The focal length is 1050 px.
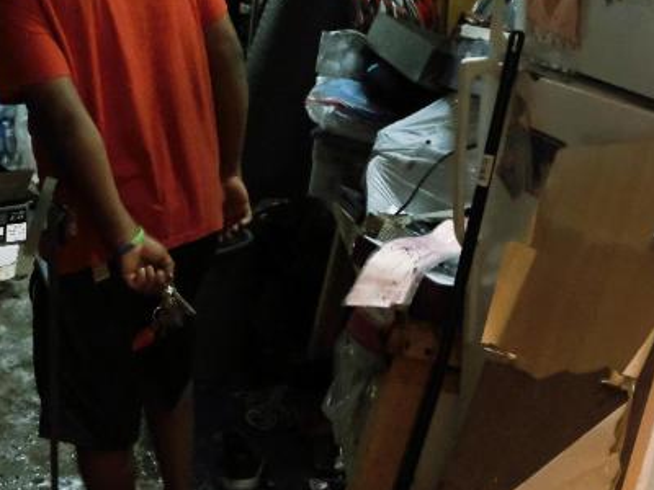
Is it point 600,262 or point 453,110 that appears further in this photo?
point 453,110

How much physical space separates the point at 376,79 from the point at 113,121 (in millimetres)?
1389

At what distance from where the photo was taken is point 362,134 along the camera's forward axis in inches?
124

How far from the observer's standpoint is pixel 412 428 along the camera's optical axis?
2249 millimetres

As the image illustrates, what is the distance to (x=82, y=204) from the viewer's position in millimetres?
1882

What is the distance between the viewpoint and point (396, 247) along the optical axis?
2.28 metres

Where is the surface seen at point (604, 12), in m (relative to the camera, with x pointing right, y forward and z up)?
(0.41, 1.67, 0.36)

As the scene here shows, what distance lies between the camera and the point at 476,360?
219cm

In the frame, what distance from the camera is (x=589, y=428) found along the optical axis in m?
1.62

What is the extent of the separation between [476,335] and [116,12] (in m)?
0.96

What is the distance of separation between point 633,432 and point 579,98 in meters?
0.53

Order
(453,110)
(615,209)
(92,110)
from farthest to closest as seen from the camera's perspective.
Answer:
(453,110) → (92,110) → (615,209)

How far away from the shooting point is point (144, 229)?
6.68 feet

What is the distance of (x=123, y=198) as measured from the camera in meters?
2.02

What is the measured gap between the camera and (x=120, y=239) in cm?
188

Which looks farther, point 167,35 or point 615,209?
point 167,35

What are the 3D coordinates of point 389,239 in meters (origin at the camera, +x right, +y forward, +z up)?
(0.13, 2.43, 0.02)

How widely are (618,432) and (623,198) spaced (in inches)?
12.7

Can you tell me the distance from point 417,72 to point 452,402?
1.05 m

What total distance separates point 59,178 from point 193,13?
1.45 feet

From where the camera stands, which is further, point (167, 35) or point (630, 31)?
point (167, 35)

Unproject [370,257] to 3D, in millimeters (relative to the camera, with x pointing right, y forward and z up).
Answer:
(86, 2311, -24)

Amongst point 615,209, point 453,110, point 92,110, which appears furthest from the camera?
point 453,110
